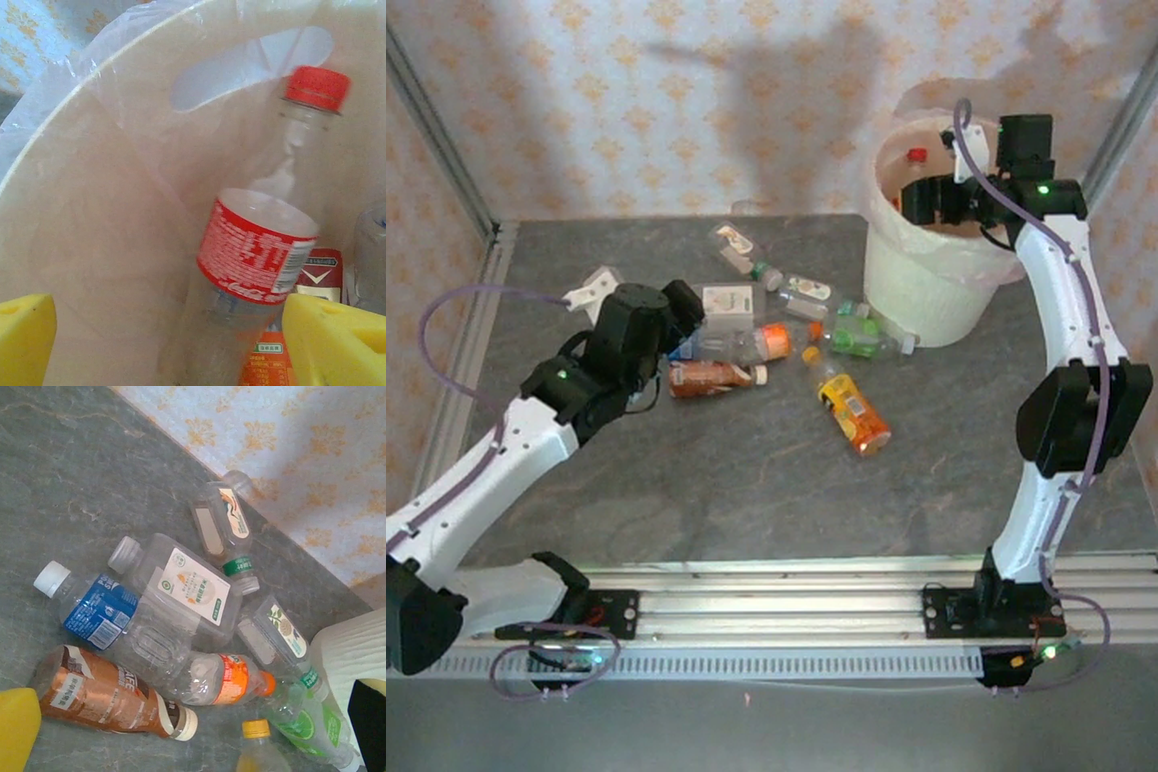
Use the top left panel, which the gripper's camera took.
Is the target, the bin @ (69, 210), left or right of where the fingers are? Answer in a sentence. The side of the gripper that the bin @ (69, 210) is on is the left.
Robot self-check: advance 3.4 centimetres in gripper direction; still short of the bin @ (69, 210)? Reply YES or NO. YES
